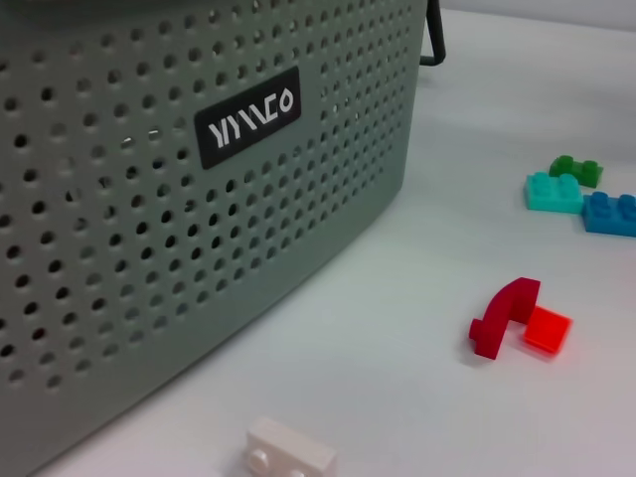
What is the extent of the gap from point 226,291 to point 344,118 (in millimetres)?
100

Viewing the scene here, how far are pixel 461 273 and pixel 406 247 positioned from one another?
37 millimetres

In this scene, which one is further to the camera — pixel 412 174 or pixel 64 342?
pixel 412 174

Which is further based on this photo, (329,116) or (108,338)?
(329,116)

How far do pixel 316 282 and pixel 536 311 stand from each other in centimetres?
10.8

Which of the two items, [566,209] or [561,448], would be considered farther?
[566,209]

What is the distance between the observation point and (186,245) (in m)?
0.222

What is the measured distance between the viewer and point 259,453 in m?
0.210

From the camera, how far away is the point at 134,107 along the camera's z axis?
0.186 meters

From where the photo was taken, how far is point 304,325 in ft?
0.945

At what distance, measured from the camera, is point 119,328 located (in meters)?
0.212

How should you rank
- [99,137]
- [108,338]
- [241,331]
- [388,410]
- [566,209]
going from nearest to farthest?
[99,137] → [108,338] → [388,410] → [241,331] → [566,209]

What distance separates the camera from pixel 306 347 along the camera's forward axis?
0.903 ft

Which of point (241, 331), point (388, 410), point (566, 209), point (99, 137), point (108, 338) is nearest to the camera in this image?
point (99, 137)

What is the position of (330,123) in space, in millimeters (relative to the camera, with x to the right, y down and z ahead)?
(8, -54, 275)

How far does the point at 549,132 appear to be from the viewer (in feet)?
1.622

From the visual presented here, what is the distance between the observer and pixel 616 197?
0.399 metres

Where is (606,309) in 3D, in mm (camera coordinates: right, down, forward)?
(144, 33, 299)

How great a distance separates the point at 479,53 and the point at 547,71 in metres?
0.090

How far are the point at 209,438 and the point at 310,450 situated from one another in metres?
0.046

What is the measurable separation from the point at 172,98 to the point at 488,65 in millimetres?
541

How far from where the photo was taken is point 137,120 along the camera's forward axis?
18.8cm

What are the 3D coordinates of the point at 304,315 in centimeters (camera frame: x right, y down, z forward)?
(-0.4, 3.6, 29.5)
